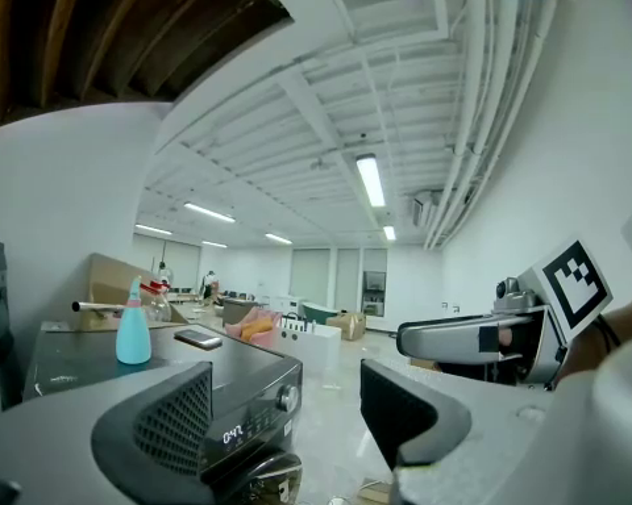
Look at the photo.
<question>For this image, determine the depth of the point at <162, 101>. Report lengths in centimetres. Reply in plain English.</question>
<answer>Along the camera's viewing axis, the point at <162, 101> is 117.7 centimetres out.</answer>
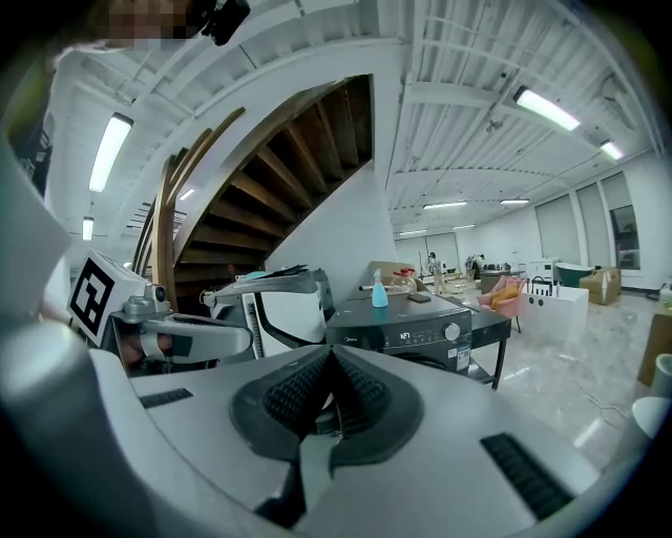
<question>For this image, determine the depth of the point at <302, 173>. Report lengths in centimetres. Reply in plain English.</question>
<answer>Along the camera's viewing axis, the point at <302, 173> is 150.9 centimetres out.</answer>
